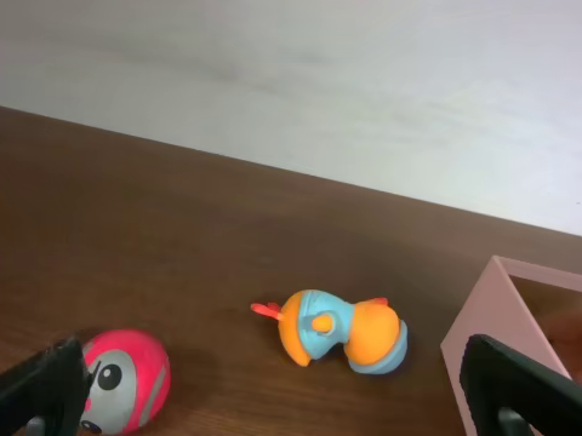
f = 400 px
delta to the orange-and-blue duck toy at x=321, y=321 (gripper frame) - 1.2 inches to the right, then 4.6 inches down, then 5.9 inches forward
